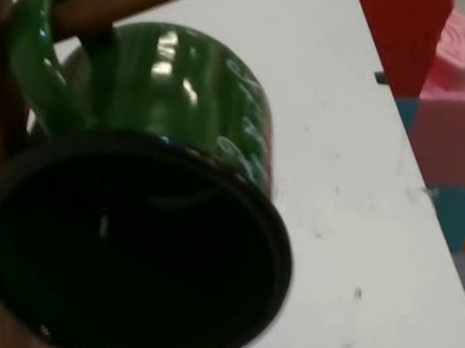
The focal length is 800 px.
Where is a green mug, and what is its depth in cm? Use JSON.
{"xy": [130, 236], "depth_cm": 28.6}
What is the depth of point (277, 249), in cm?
21.7
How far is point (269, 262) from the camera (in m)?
0.22
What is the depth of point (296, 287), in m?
0.52
